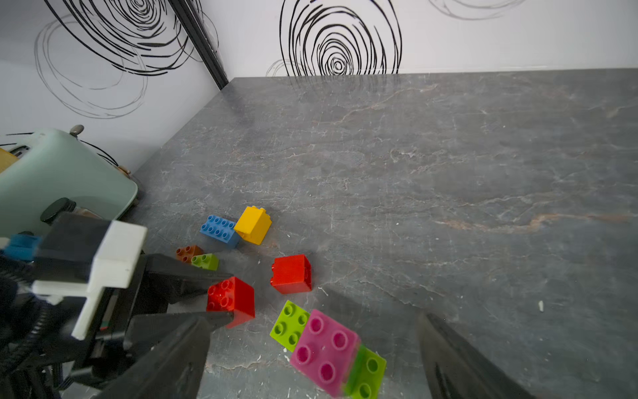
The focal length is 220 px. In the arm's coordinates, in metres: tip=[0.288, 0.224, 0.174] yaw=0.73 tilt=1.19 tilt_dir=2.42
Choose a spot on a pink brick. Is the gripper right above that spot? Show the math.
Pink brick: pixel (324, 353)
Going straight down, the gripper lands at: (337, 347)
Gap right in the image ~ -0.008 m
Gap up in the image ~ -0.003 m
Image right, in the arm's axes = (cos(yaw), sin(yaw)) = (cos(0.73), sin(0.73)) = (0.745, 0.667)
Image up, in the arm's axes = (-sin(yaw), cos(yaw)) = (-0.667, 0.745)
Move = gap right * image right + gap up * image up = -0.008 * (0.745, 0.667) + (-0.003) * (-0.667, 0.745) = (-0.004, -0.008) m
Target = tip + move = (0.288, 0.224) + (-0.004, -0.008) = (0.284, 0.216) m
Distance to move = sqrt((-0.004)**2 + (-0.008)**2) = 0.009 m
Lined up (within 0.02 m)? 0.009 < 0.02, so yes
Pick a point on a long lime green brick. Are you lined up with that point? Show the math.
Long lime green brick: pixel (289, 327)
Going straight down, the gripper lands at: (337, 347)
Gap right in the image ~ -0.054 m
Gap up in the image ~ 0.025 m
Image right, in the arm's axes = (cos(yaw), sin(yaw)) = (cos(0.73), sin(0.73)) = (0.745, 0.667)
Image up, in the arm's axes = (-sin(yaw), cos(yaw)) = (-0.667, 0.745)
Move = gap right * image right + gap up * image up = -0.054 * (0.745, 0.667) + 0.025 * (-0.667, 0.745) = (-0.057, -0.017) m
Target = tip + move = (0.288, 0.224) + (-0.057, -0.017) = (0.231, 0.207) m
Distance to move = sqrt((-0.057)**2 + (-0.017)**2) = 0.059 m
Lined up (within 0.02 m)? 0.059 >= 0.02, so no
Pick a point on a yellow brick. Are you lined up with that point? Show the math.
Yellow brick: pixel (251, 227)
Going straight down, the gripper lands at: (337, 347)
Gap right in the image ~ -0.129 m
Gap up in the image ~ 0.150 m
Image right, in the arm's axes = (cos(yaw), sin(yaw)) = (cos(0.73), sin(0.73)) = (0.745, 0.667)
Image up, in the arm's axes = (-sin(yaw), cos(yaw)) = (-0.667, 0.745)
Move = gap right * image right + gap up * image up = -0.129 * (0.745, 0.667) + 0.150 * (-0.667, 0.745) = (-0.196, 0.026) m
Target = tip + move = (0.288, 0.224) + (-0.196, 0.026) = (0.092, 0.250) m
Distance to move = sqrt((-0.196)**2 + 0.026**2) = 0.198 m
Lined up (within 0.02 m)? 0.198 >= 0.02, so no
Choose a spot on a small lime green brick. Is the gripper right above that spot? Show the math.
Small lime green brick: pixel (207, 261)
Going straight down, the gripper lands at: (337, 347)
Gap right in the image ~ -0.197 m
Gap up in the image ~ 0.117 m
Image right, in the arm's axes = (cos(yaw), sin(yaw)) = (cos(0.73), sin(0.73)) = (0.745, 0.667)
Image up, in the arm's axes = (-sin(yaw), cos(yaw)) = (-0.667, 0.745)
Move = gap right * image right + gap up * image up = -0.197 * (0.745, 0.667) + 0.117 * (-0.667, 0.745) = (-0.225, -0.044) m
Target = tip + move = (0.288, 0.224) + (-0.225, -0.044) = (0.063, 0.180) m
Distance to move = sqrt((-0.225)**2 + (-0.044)**2) = 0.229 m
Lined up (within 0.02 m)? 0.229 >= 0.02, so no
